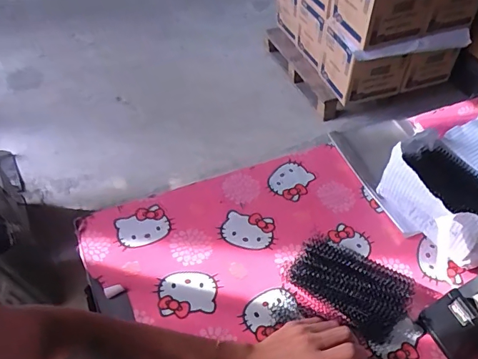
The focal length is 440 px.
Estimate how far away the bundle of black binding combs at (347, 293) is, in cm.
61.2
